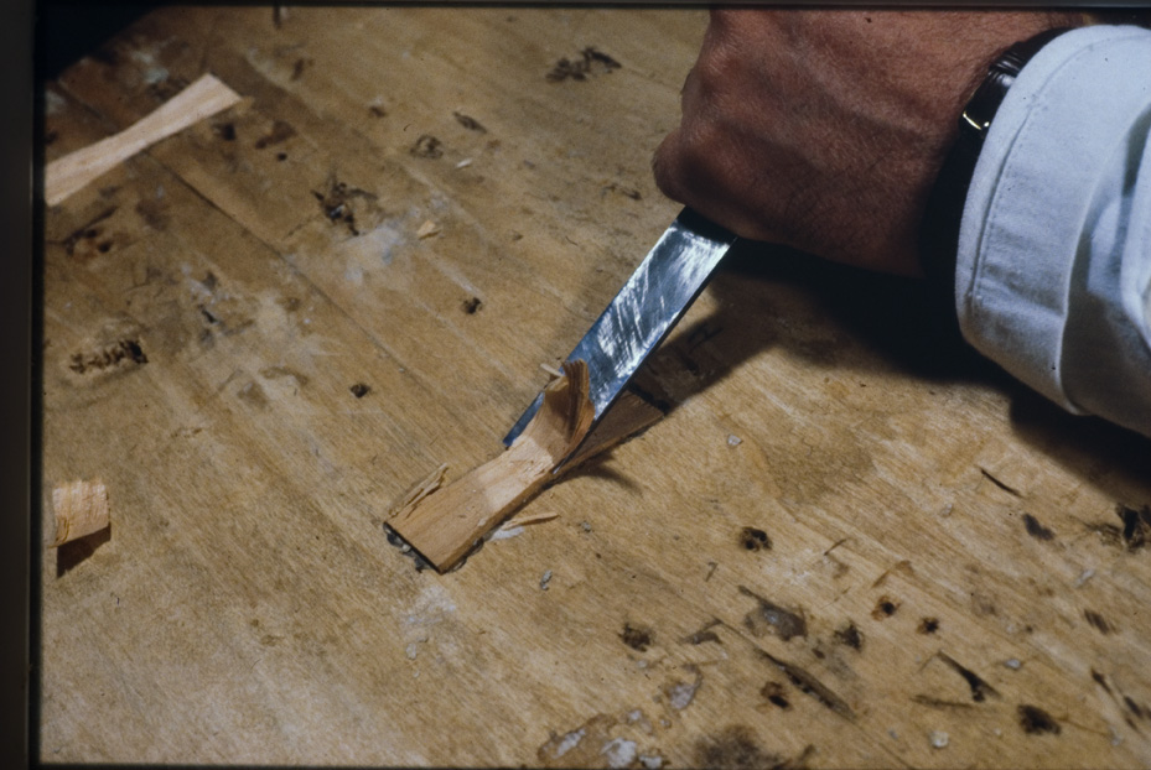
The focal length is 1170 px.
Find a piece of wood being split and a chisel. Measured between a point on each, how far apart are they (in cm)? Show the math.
Piece of wood being split: pixel (514, 469), depth ≈ 29.9 cm
Chisel: pixel (644, 312), depth ≈ 30.5 cm
Offset in the image plane ≈ 5.3 cm
Depth offset = 30.5 - 29.9 = 0.6 cm
Total distance = sqrt(offset in the image plane^2 + depth offset^2) = sqrt(5.3^2 + 0.6^2) = 5.3 cm
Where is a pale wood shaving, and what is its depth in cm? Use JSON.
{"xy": [136, 136], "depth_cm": 40.0}
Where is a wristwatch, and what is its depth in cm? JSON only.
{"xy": [964, 166], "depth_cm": 28.7}
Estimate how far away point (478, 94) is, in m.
0.392
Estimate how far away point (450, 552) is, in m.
0.287
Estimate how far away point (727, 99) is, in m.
0.313
